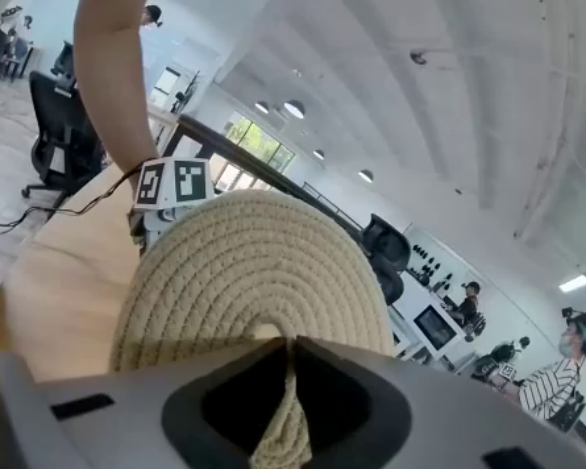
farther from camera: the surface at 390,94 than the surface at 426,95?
Yes

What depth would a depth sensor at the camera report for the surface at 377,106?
4.12 m

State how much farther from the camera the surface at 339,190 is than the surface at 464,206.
2.66 m

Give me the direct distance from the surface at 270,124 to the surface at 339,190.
3.42 m

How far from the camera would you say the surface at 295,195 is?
1.14 m

